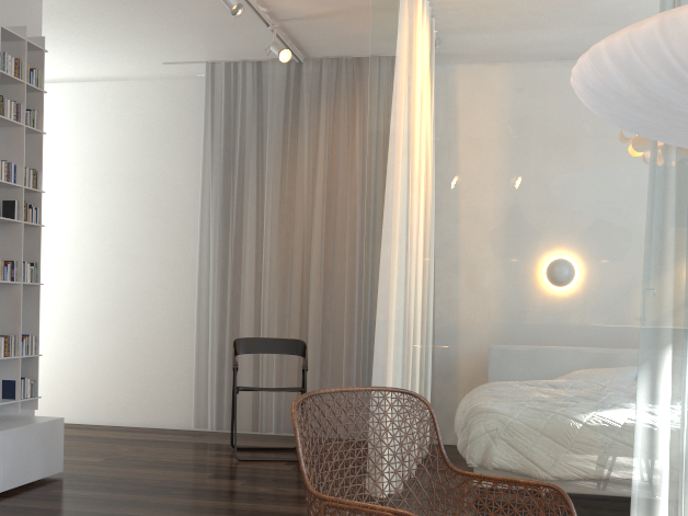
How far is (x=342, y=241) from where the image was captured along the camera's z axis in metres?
7.03

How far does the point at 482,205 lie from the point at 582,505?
1235 millimetres

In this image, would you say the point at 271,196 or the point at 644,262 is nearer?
the point at 644,262

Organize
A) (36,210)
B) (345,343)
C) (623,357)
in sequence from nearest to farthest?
(623,357) → (36,210) → (345,343)

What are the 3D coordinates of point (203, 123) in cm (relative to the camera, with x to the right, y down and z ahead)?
(-105, -100, 724)

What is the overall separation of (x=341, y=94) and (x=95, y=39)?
1750 mm

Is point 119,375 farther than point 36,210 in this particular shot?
Yes

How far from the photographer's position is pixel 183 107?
25.1ft

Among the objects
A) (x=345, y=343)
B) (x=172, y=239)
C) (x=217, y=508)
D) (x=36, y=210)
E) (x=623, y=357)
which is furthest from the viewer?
(x=172, y=239)

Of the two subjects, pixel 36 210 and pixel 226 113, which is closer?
pixel 36 210

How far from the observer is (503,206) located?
12.7ft

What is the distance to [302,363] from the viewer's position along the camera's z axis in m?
6.42

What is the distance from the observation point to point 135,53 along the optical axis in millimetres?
7054

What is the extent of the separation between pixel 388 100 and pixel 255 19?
250 centimetres

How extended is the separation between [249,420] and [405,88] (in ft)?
12.2

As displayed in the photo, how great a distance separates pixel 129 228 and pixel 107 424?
5.18ft

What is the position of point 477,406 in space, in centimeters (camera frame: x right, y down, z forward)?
(53, 59, 385)

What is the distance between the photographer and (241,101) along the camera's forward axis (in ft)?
23.6

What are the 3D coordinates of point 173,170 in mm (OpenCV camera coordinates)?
(-1341, -687, 7630)

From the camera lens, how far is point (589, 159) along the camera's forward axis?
3.83m

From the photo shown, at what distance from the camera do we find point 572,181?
3.84 m

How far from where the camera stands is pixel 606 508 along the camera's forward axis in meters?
3.74

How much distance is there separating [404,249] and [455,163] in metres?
0.39
